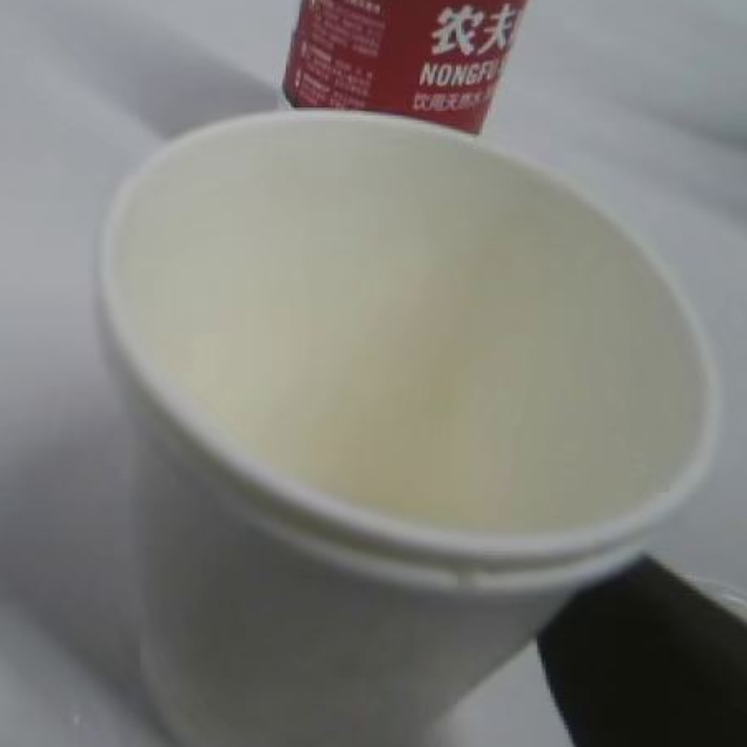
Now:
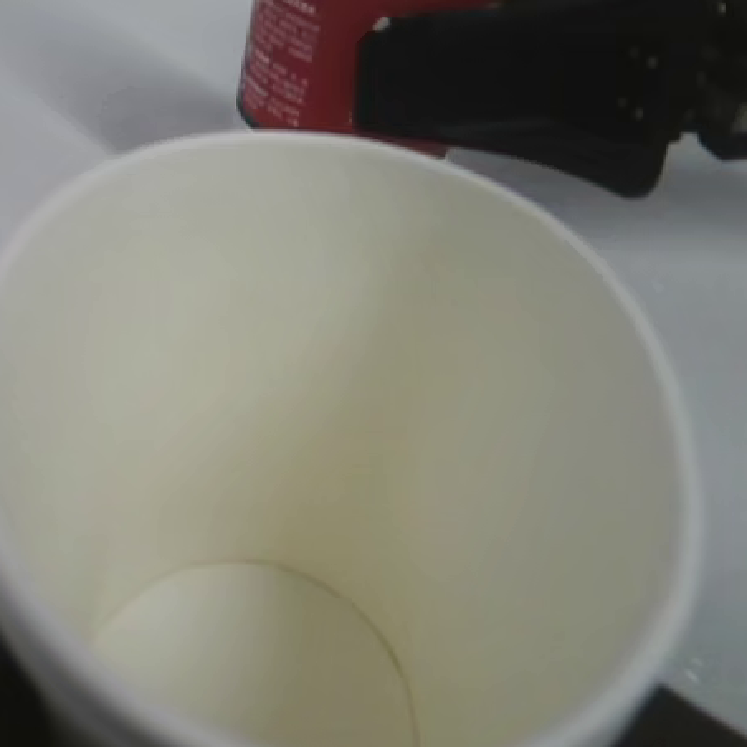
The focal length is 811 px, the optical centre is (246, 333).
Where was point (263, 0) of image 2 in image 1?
[321, 2]
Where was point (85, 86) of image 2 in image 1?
[145, 81]
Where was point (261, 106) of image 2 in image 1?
[322, 100]
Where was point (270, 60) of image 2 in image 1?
[331, 57]
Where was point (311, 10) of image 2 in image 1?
[377, 9]
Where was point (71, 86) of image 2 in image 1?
[133, 82]
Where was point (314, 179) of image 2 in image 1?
[401, 166]
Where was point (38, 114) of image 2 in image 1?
[106, 109]
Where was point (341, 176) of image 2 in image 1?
[424, 163]
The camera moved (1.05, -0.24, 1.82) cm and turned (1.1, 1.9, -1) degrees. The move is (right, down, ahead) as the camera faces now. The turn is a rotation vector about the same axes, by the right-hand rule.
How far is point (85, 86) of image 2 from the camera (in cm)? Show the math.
Same point in image 1: (145, 81)
Lens distortion: small
Corrected for the turn = (145, 81) rotated by (-1.1, -1.9, 1) degrees = (123, 95)
Disparity in x = 123 - 85 = 38 px
Pixels from centre = 123 - 246 = -123 px
Depth = (focal length · move right - pixels from centre · move ahead) / disparity = (811 · 1.05 - (-123) · 1.82) / 38 = (851.55 - (-223.86)) / 38 = 1075.41 / 38 = 28.3 cm
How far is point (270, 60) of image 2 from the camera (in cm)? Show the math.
Same point in image 1: (331, 57)
Lens distortion: small
Corrected for the turn = (331, 57) rotated by (-1.1, -1.9, 1) degrees = (308, 76)
Disparity in x = 308 - 270 = 38 px
Pixels from centre = 308 - 246 = 62 px
Depth = (focal length · move right - pixels from centre · move ahead) / disparity = (811 · 1.05 - 62 · 1.82) / 38 = (851.55 - 112.84) / 38 = 738.71 / 38 = 19.4 cm
